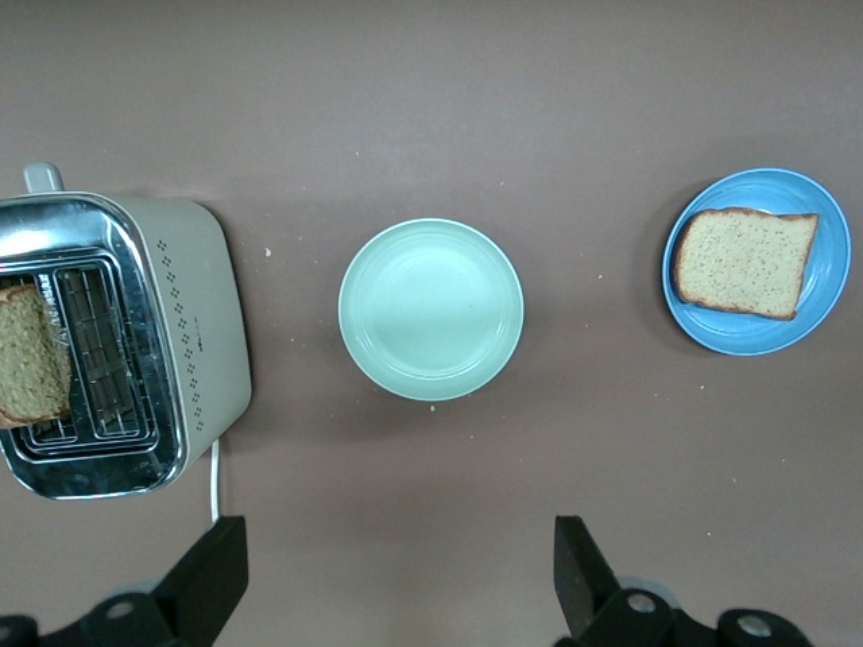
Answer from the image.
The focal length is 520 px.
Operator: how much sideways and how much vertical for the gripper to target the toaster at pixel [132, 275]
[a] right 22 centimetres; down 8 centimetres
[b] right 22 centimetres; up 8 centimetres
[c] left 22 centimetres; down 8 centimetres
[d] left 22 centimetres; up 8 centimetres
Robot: [d] left 22 centimetres; up 8 centimetres
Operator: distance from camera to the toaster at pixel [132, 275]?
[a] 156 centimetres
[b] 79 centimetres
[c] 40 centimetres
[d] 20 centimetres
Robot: [c] 40 centimetres
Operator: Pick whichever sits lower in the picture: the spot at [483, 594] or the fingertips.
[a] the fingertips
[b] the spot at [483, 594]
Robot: [b] the spot at [483, 594]
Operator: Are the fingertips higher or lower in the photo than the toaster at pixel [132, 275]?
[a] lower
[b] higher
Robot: [a] lower
